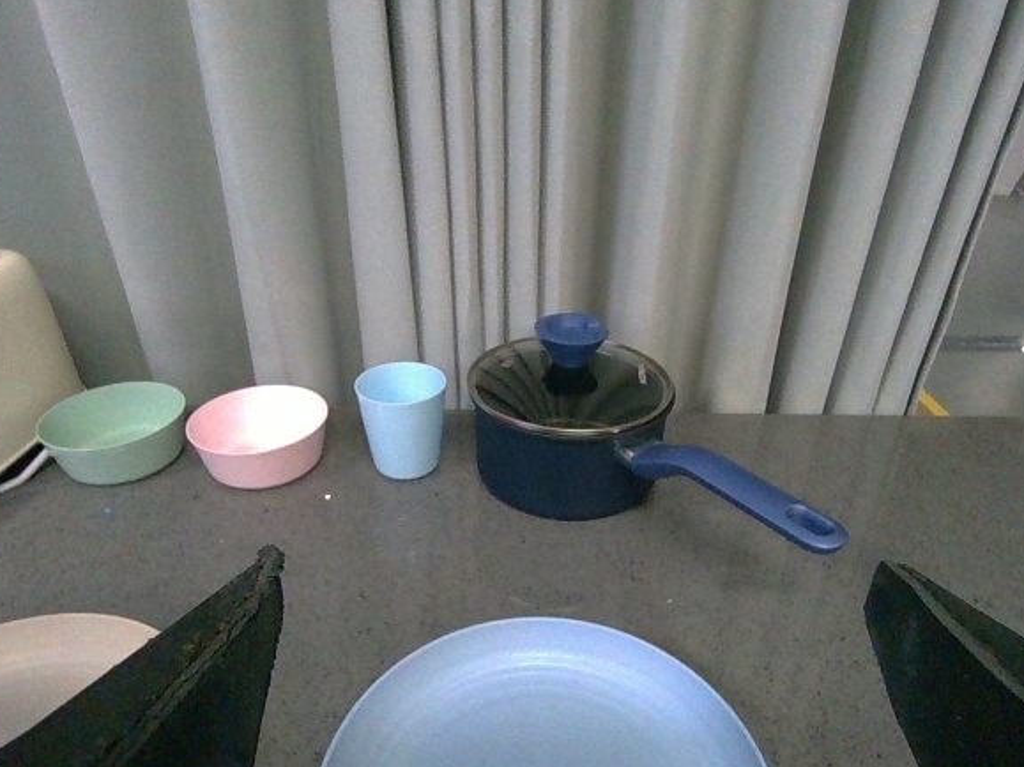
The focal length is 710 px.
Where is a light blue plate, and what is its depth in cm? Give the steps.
Location: (547, 743)
Opposite edges: (340, 728), (745, 728)
Size in the image = 745 - 340 = 405 px
Actual size ≈ 20.7 cm
Distance from the camera = focal length · actual size / size in the image = 710 · 20.7 / 405 = 36.3 cm
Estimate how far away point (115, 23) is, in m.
0.54
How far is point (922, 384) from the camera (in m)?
0.70
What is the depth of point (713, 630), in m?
0.46
